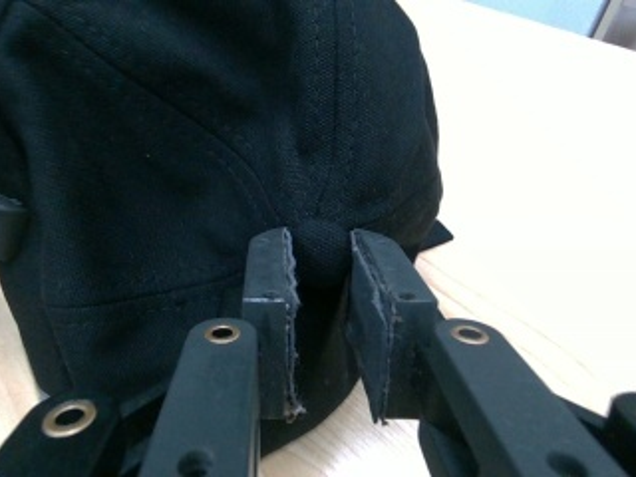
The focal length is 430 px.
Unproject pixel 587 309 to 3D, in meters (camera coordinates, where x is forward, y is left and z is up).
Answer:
(0.226, -0.134, -0.035)

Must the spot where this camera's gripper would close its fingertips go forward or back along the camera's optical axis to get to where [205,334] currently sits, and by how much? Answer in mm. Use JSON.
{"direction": "back", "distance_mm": 45}

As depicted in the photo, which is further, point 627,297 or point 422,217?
point 627,297

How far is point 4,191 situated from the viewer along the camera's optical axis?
0.388ft

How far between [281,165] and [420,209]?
2.15 inches

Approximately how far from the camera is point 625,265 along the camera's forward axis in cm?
24.5

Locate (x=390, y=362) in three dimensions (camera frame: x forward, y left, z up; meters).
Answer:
(0.079, -0.013, -0.022)

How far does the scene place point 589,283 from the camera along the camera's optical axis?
0.24 m

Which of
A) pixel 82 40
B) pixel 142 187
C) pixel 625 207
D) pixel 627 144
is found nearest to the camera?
pixel 82 40

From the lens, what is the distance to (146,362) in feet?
0.42

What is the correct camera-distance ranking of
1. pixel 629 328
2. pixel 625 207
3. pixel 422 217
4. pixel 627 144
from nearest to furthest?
1. pixel 422 217
2. pixel 629 328
3. pixel 625 207
4. pixel 627 144

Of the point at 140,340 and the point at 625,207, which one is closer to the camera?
the point at 140,340

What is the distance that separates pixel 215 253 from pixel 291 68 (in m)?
0.06

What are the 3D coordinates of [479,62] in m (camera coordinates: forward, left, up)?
(0.400, -0.145, 0.158)

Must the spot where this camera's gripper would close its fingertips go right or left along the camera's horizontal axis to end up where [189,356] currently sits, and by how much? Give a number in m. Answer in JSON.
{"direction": "left", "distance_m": 0.018}

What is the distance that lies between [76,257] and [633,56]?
1.578 feet

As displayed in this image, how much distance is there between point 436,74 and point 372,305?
13.87 inches

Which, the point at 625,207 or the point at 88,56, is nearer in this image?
the point at 88,56

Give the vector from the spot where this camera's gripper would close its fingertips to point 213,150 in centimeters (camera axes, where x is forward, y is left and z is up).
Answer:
(0.8, 2.9, 3.1)

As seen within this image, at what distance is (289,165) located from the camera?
0.11 metres

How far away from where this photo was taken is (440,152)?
312 millimetres

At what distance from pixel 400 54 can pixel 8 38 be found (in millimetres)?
97

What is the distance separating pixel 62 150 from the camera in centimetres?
10.6

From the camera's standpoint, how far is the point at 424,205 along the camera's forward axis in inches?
5.80

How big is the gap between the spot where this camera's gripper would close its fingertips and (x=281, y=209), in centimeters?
1.7

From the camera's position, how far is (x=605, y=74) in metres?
0.39

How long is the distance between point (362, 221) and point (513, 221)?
0.605 ft
